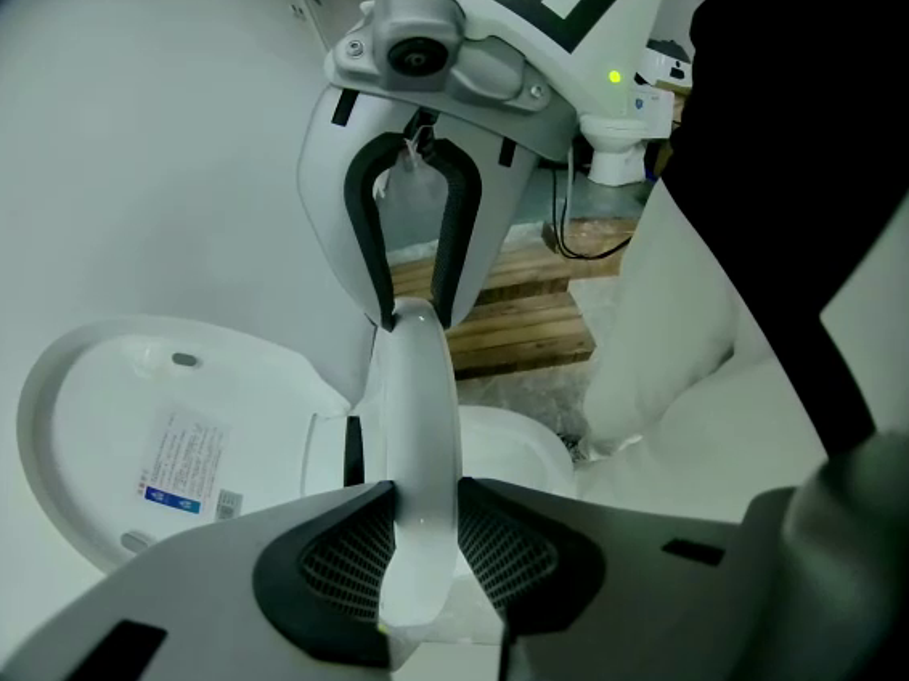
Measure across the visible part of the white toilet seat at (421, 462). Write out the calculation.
Actual size ≈ 3.2 cm
Endpoints: (386, 462), (460, 462)
Size in pixels = 460 − 386 = 74 px
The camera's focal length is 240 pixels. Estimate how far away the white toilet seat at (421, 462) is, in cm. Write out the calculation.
Depth = focal length × actual size ÷ size in pixels = 240 × 3.2 ÷ 74 = 10.4 cm
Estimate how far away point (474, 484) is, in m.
0.091
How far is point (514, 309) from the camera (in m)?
1.102
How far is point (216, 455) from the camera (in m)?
0.303
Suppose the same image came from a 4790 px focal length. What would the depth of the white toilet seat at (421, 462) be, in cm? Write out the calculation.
Depth = focal length × actual size ÷ size in pixels = 4790 × 3.2 ÷ 74 = 207.1 cm
